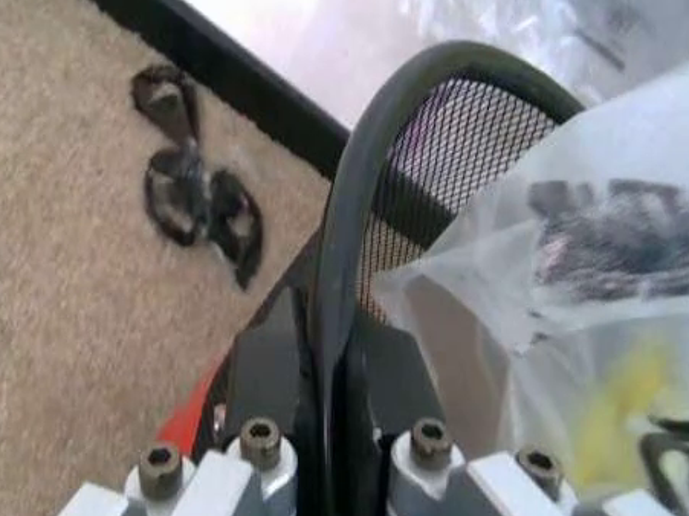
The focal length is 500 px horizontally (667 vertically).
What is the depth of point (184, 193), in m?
0.423
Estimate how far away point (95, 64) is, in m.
0.416
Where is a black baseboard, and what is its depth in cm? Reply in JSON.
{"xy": [297, 122], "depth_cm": 46.5}
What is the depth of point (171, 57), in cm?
44.6
